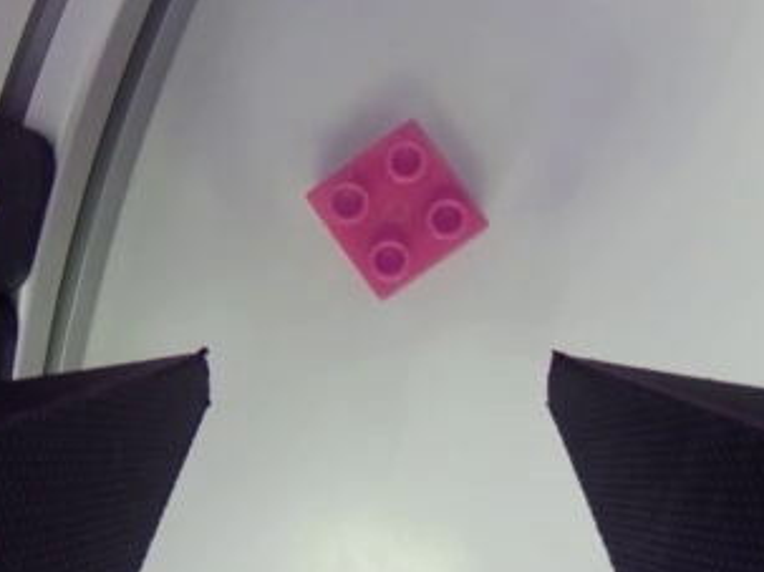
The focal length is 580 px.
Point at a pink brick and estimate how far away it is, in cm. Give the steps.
Pixel: (397, 207)
Opposite edges: (357, 153), (434, 263)
Span in pixels = √((434 - 357)² + (263 - 153)²) = 134 px
Physical span ≈ 3.2 cm
Distance from the camera = focal length · physical span / span in pixels = 580 · 3.2 / 134 = 13.9 cm
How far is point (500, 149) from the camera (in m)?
0.152
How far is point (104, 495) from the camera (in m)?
0.065
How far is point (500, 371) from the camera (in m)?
0.154
